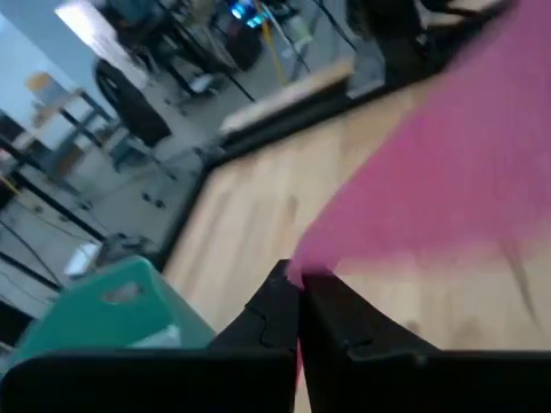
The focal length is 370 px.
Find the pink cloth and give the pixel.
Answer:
[468, 161]

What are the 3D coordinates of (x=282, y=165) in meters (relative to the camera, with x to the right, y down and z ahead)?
(0.010, -0.058, 0.533)

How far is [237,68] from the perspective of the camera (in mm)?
4116

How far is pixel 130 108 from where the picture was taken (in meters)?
2.67

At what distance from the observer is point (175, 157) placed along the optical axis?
11.567 feet

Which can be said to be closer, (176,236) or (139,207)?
(176,236)

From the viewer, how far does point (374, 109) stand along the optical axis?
1.599 ft

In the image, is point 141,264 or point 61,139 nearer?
point 141,264

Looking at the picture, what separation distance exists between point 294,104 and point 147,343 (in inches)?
16.58

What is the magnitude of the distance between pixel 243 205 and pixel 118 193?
3.83 meters

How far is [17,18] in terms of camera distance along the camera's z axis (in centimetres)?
375.7

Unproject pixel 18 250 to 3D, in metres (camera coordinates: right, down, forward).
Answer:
(-1.871, 0.323, 2.626)

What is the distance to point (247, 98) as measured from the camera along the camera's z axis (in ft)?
11.61

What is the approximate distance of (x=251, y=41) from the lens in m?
4.13

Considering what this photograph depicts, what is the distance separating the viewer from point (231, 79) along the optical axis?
3990mm

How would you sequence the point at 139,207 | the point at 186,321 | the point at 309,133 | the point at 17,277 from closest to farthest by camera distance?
the point at 186,321
the point at 309,133
the point at 17,277
the point at 139,207

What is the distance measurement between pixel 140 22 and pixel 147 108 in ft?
5.94

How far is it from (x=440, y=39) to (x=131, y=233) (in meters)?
2.97
